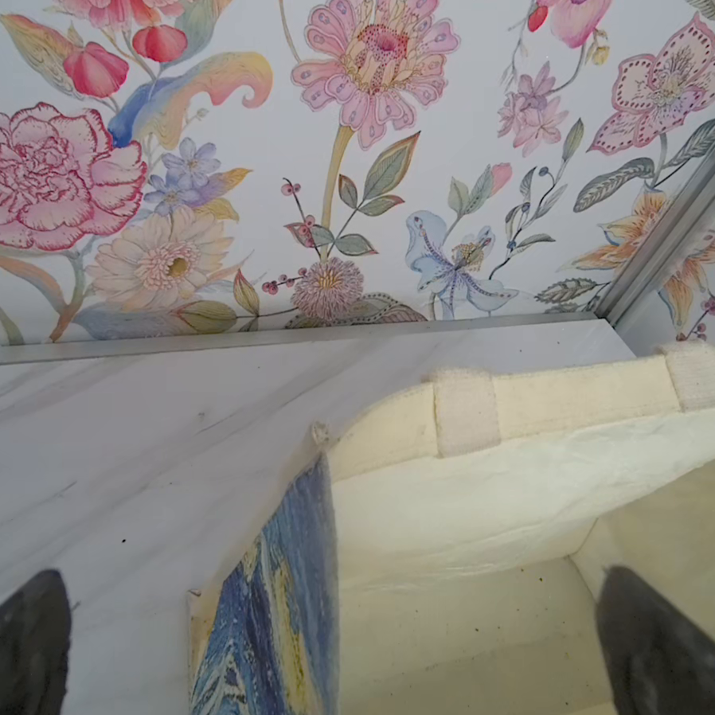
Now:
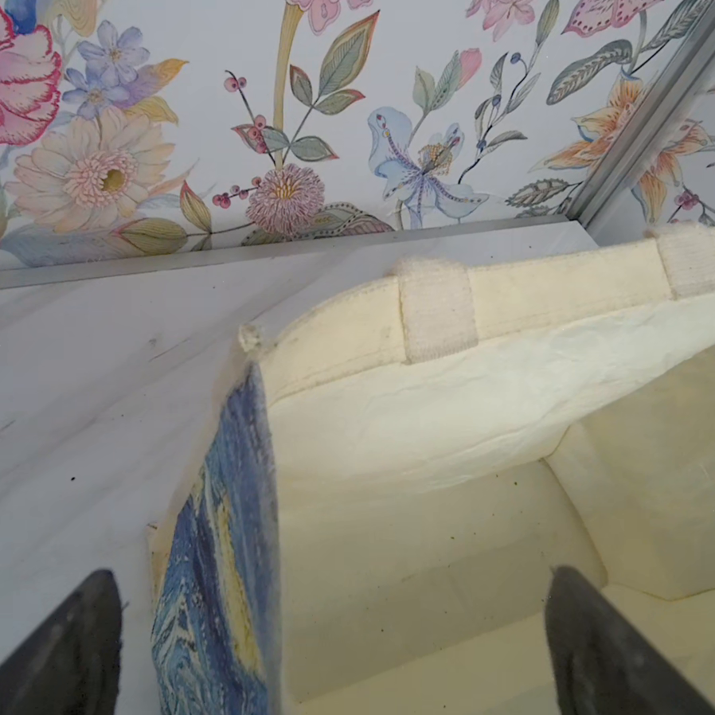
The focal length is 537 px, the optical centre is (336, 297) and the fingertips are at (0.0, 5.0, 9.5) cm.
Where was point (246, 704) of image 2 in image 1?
out of view
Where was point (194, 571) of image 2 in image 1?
[246, 630]
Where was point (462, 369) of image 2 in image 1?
[486, 464]
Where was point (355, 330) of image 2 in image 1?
[397, 427]
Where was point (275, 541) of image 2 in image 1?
[336, 597]
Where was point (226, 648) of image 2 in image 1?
[277, 697]
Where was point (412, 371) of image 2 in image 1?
[443, 464]
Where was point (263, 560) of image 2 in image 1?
[325, 610]
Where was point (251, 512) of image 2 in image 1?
[315, 572]
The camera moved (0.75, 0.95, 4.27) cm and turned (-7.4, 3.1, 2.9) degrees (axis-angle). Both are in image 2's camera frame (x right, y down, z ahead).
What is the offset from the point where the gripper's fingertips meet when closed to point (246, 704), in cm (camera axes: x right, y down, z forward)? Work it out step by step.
Match in image 1: out of view, so can't triangulate
Estimated depth: about 12.9 cm
Right of the camera: about -2.2 cm
Down from the camera: about 9.2 cm
Offset = (right, down, depth) - fingertips = (-2.2, 9.2, 12.9) - (0.0, 5.0, 9.5) = (-2.2, 4.2, 3.4) cm
Would closing now pinch that exact spot? no
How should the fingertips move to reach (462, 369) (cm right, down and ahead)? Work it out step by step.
Match in image 1: (486, 464)
Lens distortion: small, but non-square pixels can throw off triangulation
Estimated depth: about 19.9 cm
Right of the camera: about 4.7 cm
Down from the camera: about 2.5 cm
Offset = (right, down, depth) - fingertips = (4.7, 2.5, 19.9) - (0.0, 5.0, 9.5) = (4.7, -2.5, 10.4) cm
Would closing now pinch that exact spot? no
